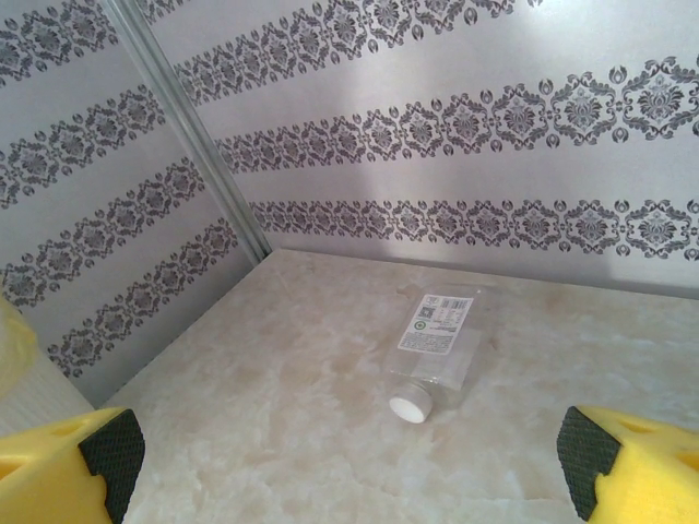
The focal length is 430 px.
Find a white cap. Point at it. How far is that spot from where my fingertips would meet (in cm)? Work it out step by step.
Where the fingertips would meet: at (352, 428), depth ≈ 9.3 cm
White cap: at (411, 403), depth ≈ 40.6 cm
Ahead = object depth - fingertip depth = 40.6 - 9.3 = 31.3 cm
Right of the fingertips ≈ 5.7 cm
Down from the fingertips ≈ 9.4 cm
Total distance = √(ahead² + right² + down²) = √(31.3² + 5.7² + 9.4²) = 33.2 cm
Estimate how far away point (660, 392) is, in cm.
37.0
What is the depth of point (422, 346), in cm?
44.7
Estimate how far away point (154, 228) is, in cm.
76.0
